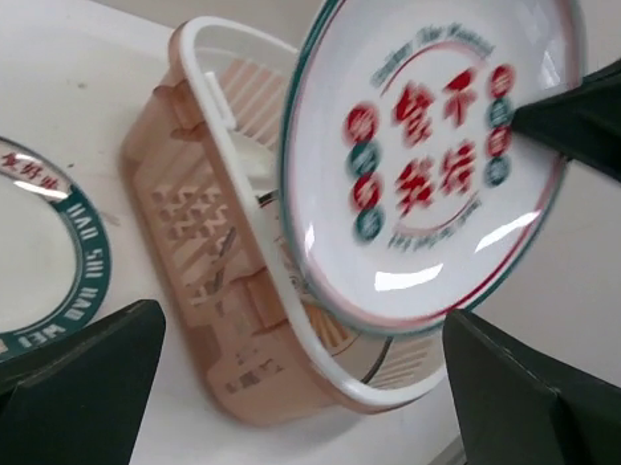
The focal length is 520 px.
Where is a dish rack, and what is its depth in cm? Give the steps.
Pixel: (266, 345)
Edge pixels: (168, 58), (345, 406)
Apparent size = √((345 − 168)² + (406 − 58)²) = 390 px
Physical size ≈ 33.2 cm
Depth = focal length × physical size / apparent size = 520 × 33.2 / 390 = 44.3 cm
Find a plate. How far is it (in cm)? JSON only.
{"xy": [417, 199], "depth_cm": 27.0}
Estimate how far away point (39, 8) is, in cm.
57.0
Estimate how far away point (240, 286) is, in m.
0.395
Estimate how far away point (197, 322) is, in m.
0.491
